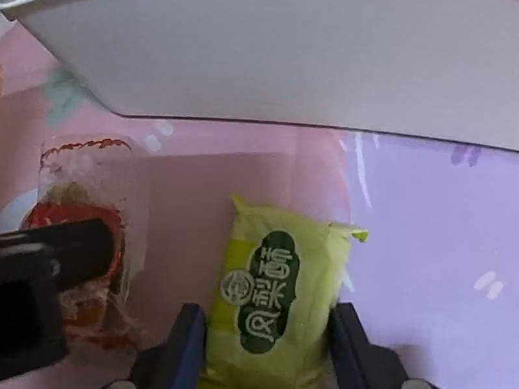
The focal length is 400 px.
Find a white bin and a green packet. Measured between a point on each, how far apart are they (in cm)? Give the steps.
White bin: pixel (357, 34), depth ≈ 9.8 cm
Green packet: pixel (285, 260), depth ≈ 12.0 cm
Gap across the image ≈ 6.6 cm
Depth gap = 12.0 - 9.8 = 2.2 cm
Distance = √(gap across the image² + depth gap²) = √(6.6² + 2.2²) = 7.0 cm
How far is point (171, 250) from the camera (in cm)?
14.8
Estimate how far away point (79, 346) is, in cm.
13.9
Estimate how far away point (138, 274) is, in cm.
14.6
